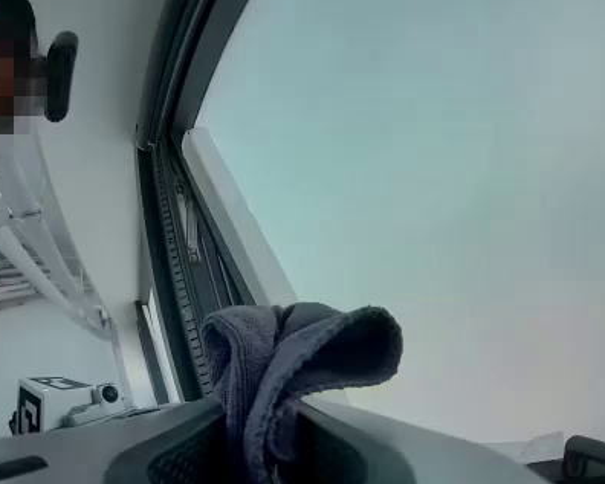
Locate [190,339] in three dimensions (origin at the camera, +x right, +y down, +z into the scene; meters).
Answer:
(-0.178, 0.153, 0.317)

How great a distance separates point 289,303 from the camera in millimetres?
378

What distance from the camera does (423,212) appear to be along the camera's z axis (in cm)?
22.4

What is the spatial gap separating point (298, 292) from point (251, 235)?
0.457 ft

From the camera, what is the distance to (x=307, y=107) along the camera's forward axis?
29.1 centimetres

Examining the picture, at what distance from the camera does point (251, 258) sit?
0.42 metres

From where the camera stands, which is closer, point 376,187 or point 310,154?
point 376,187

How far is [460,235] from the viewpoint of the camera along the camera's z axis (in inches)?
7.94

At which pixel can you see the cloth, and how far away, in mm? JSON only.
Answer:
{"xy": [294, 361], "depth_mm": 74}

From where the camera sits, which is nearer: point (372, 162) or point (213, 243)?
point (372, 162)

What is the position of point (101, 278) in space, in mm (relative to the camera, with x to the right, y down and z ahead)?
(-1298, 190, 1153)

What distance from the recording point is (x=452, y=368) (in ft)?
0.69

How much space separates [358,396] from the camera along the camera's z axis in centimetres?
30.6

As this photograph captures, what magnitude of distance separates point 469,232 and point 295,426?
0.704 feet

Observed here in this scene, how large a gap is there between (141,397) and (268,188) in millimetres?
3270

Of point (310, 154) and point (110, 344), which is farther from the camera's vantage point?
point (110, 344)

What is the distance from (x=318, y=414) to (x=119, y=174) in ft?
2.90

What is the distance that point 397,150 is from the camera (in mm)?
230
